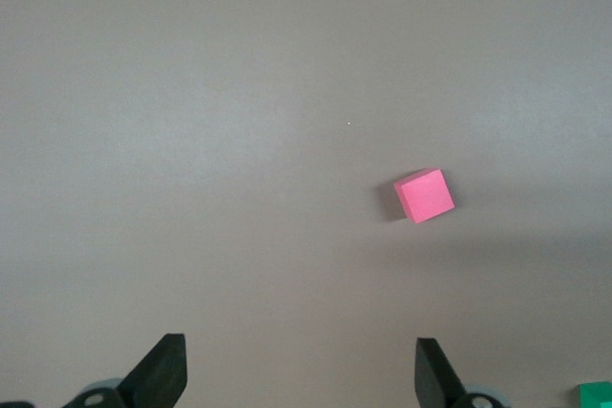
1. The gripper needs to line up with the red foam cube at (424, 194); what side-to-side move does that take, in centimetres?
My estimate is 14.8 cm to the right.
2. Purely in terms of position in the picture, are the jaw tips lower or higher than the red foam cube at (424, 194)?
The jaw tips are lower in the picture.
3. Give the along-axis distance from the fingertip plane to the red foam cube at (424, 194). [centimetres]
38.7 cm from the fingertips.
